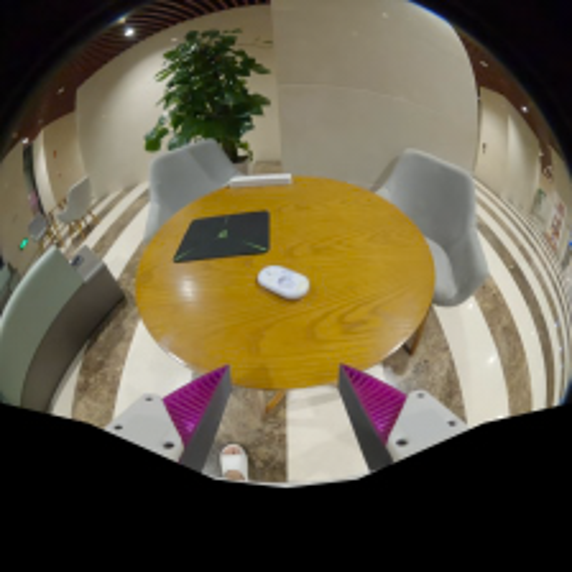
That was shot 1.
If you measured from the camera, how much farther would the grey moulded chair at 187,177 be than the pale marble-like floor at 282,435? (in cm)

30.1 centimetres, approximately.

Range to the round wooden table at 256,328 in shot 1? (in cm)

38.3 centimetres or so.

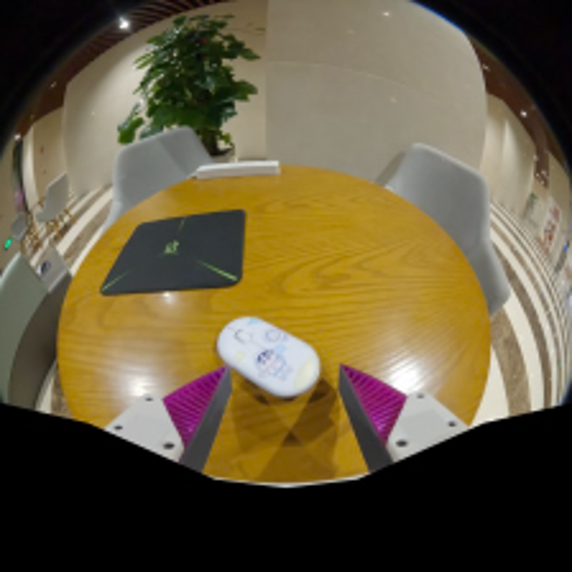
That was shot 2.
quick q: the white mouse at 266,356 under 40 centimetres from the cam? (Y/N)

Y

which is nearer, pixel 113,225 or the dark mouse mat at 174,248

The dark mouse mat at 174,248, I think.

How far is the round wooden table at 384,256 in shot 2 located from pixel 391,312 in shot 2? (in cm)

Close to 11.3 centimetres.

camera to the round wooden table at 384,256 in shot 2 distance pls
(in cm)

33.6 centimetres or so.

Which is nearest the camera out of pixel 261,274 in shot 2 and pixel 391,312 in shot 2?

Going with pixel 391,312 in shot 2.

